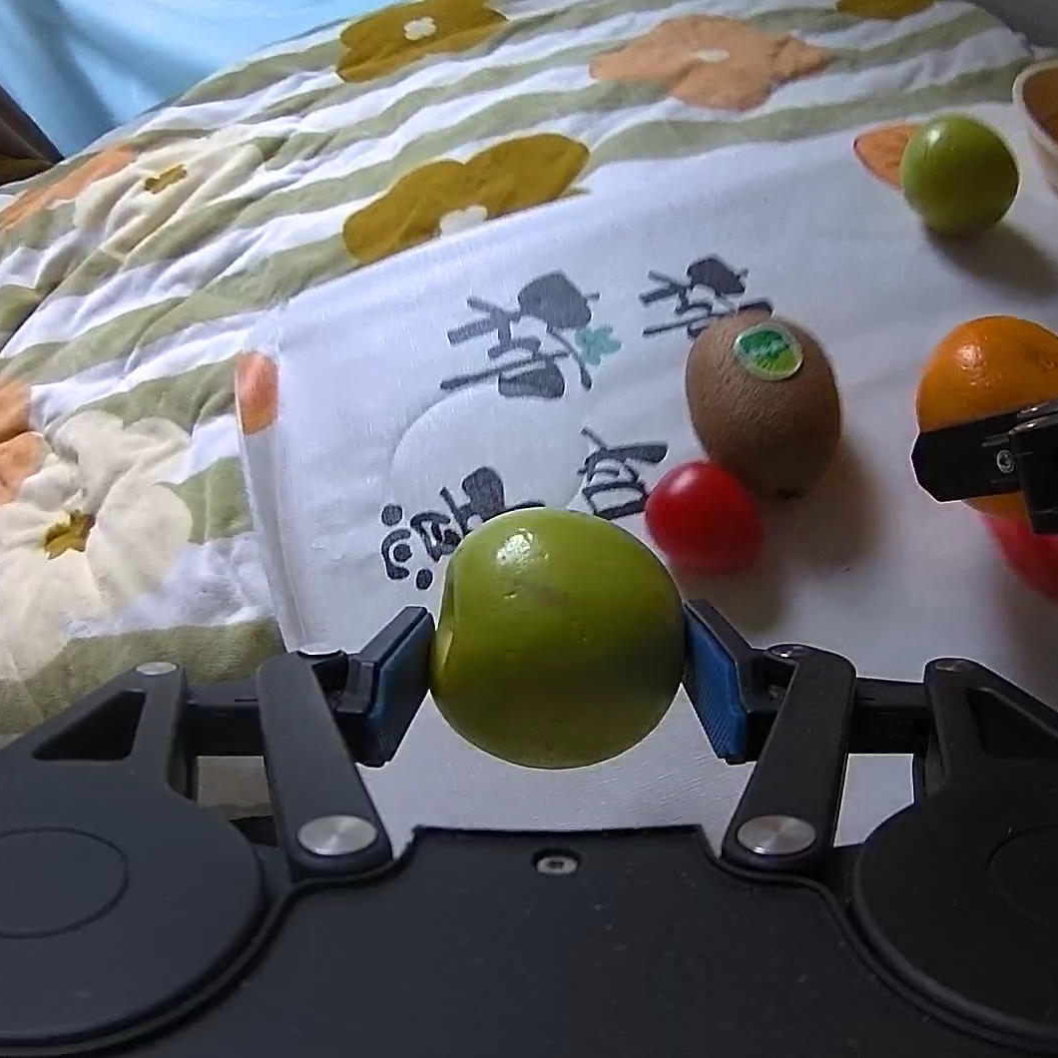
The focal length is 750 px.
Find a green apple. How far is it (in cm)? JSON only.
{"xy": [558, 640], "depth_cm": 12.2}
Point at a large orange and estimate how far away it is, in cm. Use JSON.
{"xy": [985, 380], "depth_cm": 16.5}
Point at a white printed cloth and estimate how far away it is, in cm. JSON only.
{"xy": [771, 241], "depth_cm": 30.9}
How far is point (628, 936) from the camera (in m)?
0.051
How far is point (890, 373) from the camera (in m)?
0.254
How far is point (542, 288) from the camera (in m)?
0.310
